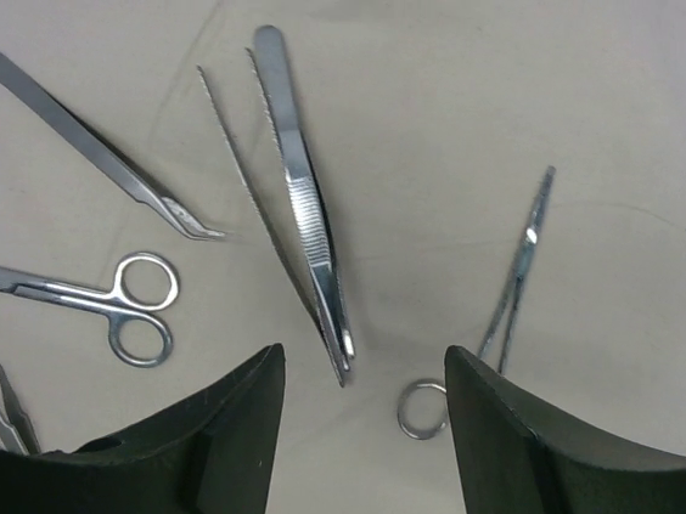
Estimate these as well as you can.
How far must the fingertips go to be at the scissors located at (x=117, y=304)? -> approx. 12.6 cm
